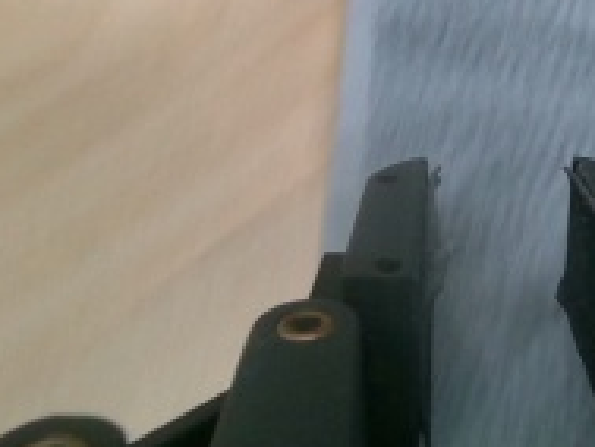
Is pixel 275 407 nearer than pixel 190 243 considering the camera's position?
Yes

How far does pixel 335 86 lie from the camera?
0.144 meters

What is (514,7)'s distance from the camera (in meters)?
0.147

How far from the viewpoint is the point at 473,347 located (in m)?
0.106

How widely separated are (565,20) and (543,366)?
0.085 meters

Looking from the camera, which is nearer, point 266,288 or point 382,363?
point 382,363

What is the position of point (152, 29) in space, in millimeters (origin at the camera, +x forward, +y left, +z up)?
(151, 30, 41)

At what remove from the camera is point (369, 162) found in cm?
12.7

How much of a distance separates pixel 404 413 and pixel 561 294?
0.142 feet

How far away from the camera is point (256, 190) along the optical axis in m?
0.136

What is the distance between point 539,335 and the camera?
10.6cm

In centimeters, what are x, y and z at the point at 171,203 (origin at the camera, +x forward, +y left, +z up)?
(13.6, 2.3, 0.4)

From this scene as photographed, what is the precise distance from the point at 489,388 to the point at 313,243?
4.5 centimetres

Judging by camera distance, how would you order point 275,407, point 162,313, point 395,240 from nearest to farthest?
point 275,407
point 395,240
point 162,313

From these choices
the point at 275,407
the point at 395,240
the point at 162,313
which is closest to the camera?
the point at 275,407

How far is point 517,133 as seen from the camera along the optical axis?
5.08 inches

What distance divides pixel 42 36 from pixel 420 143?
0.082 meters

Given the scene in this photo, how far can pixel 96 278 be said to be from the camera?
0.131m

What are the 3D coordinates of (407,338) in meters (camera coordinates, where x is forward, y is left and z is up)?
(0.077, -0.013, -0.013)

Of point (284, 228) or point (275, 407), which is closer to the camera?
point (275, 407)

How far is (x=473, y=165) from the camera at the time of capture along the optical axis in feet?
0.413

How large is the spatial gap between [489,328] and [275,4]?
8.7 cm

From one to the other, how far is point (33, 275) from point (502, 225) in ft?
0.273
